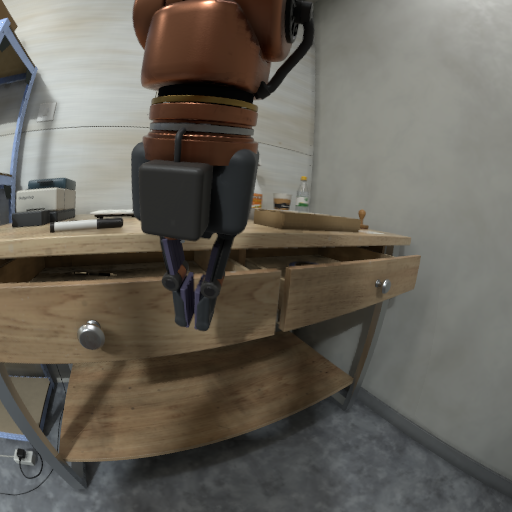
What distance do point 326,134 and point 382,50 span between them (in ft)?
1.922

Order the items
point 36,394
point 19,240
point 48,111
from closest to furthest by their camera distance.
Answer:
point 19,240
point 48,111
point 36,394

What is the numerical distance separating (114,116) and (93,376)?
1.092 metres

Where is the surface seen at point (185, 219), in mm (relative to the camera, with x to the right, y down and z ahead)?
(-32, -17, 103)

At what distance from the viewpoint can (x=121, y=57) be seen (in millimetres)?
653

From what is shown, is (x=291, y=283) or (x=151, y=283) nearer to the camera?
(x=151, y=283)

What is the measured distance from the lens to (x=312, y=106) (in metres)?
1.176

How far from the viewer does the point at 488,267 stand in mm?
505

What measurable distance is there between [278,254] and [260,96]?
0.818 meters

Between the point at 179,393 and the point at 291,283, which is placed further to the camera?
the point at 179,393

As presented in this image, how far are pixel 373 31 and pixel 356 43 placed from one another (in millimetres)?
131

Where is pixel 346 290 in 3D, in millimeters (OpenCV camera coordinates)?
(178, 68, 435)

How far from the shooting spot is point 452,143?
57.1 centimetres

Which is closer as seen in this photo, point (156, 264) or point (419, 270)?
point (156, 264)

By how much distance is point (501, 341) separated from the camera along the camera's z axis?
0.435 meters

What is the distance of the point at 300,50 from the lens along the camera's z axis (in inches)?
3.58

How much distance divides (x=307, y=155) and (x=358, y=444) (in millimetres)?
1478

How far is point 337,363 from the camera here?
3.745 ft

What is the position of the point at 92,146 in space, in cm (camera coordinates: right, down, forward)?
(-66.9, -44.8, 72.4)

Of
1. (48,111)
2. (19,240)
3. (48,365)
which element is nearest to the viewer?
(19,240)

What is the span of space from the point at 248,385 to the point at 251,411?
0.144 m

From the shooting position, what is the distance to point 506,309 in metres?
0.435

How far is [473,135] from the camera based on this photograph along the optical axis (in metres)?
0.488
